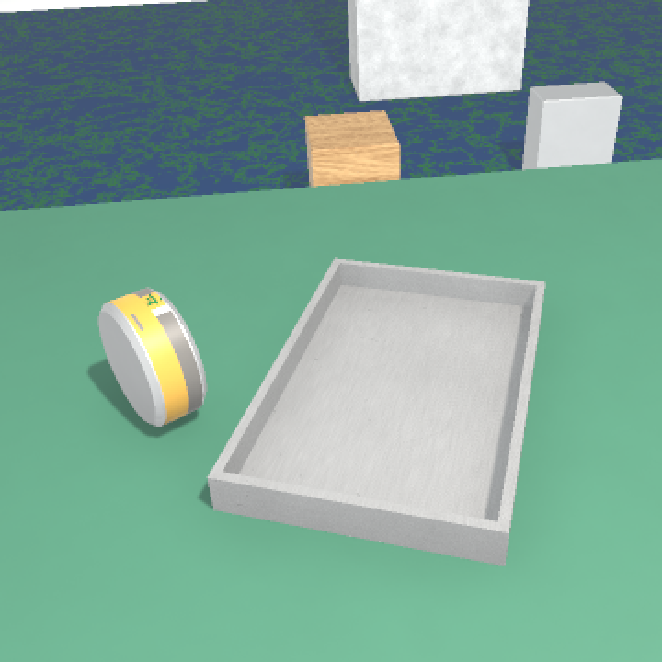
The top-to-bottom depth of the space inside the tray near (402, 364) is 20 mm.
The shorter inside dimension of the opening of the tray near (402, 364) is 154 mm.
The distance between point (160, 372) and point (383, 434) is 141 mm.
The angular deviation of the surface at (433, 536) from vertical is 0 deg.
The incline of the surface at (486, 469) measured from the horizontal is 0 deg.
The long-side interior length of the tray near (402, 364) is 234 mm.
